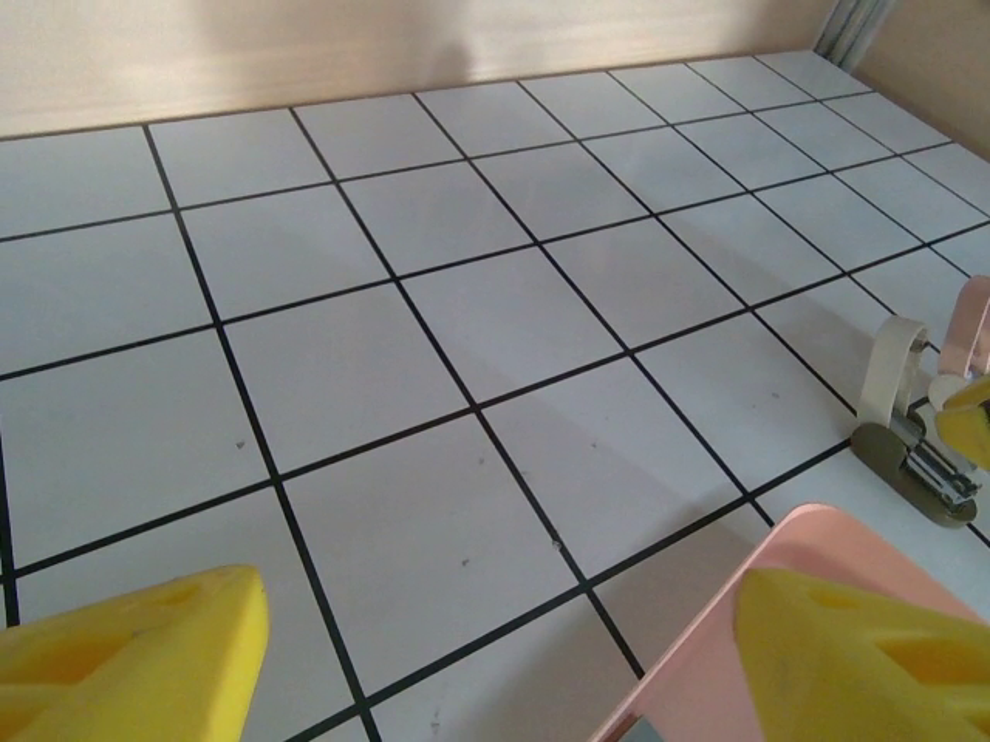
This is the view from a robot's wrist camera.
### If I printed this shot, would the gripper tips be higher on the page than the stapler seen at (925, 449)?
no

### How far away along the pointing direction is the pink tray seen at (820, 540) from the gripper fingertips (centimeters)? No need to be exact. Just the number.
14

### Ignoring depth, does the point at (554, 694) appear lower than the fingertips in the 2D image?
yes

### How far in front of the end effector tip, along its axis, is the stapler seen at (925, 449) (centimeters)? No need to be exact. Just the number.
19

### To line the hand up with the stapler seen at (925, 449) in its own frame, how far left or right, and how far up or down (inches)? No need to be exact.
8 right, 4 down

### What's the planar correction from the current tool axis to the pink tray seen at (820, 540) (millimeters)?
140 right, 109 down

